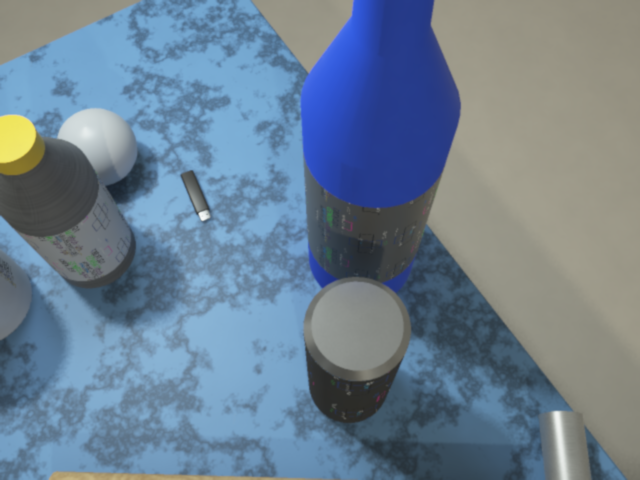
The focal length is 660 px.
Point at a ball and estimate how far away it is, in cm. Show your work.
Position in the image: (102, 142)
Edge pixels: (76, 114), (130, 168)
Span in the image = sqrt((130 - 76)**2 + (168 - 114)**2) = 76 px
Real span ~ 5.2 cm
Depth = focal length * real span / span in the image = 660 * 5.2 / 76 = 45.2 cm
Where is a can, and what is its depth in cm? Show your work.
Position in the image: (354, 347)
Edge pixels: (305, 350), (406, 350)
Span in the image = 406 - 305 = 101 px
Real span ~ 4.9 cm
Depth = focal length * real span / span in the image = 660 * 4.9 / 101 = 32.0 cm
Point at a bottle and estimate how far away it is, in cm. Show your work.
Position in the image: (61, 206)
Edge pixels: (21, 236), (91, 165)
Span in the image = sqrt((91 - 21)**2 + (236 - 165)**2) = 100 px
Real span ~ 5.9 cm
Depth = focal length * real span / span in the image = 660 * 5.9 / 100 = 38.9 cm
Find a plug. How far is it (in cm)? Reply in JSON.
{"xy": [196, 195], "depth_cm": 49.8}
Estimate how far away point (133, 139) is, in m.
0.485
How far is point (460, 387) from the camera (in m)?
0.443
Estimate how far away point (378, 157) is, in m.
0.293
